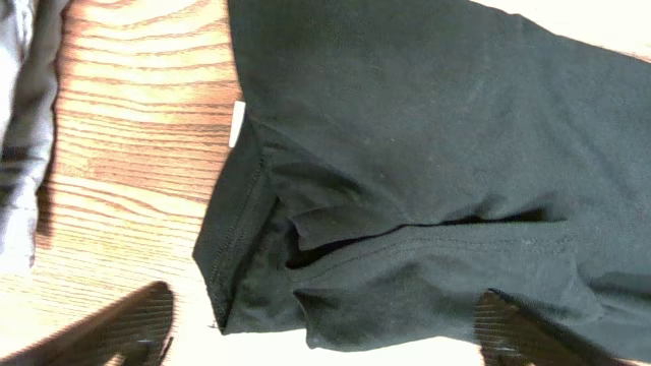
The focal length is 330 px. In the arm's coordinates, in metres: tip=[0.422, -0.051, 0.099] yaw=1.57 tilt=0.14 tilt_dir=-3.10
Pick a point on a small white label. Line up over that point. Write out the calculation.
Small white label: at (237, 124)
Where the gripper would land: (326, 197)
Error right in the picture ≈ -0.050 m
Error up in the picture ≈ 0.036 m
Picture right, in the arm's axes = (cos(yaw), sin(yaw)) = (cos(1.57), sin(1.57)) = (0.001, 1.000)
Picture up, in the arm's axes = (-sin(yaw), cos(yaw)) = (-1.000, 0.001)
Move = error right × picture right + error up × picture up = -0.050 × (0.001, 1.000) + 0.036 × (-1.000, 0.001) = (-0.036, -0.050) m
Target = tip + move = (0.422, -0.051) + (-0.036, -0.050) = (0.386, -0.101) m
Length of the move = √((-0.036)² + (-0.050)²) = 0.062 m
Lined up to begin with (within 0.02 m)? 0.062 ≥ 0.02, so no
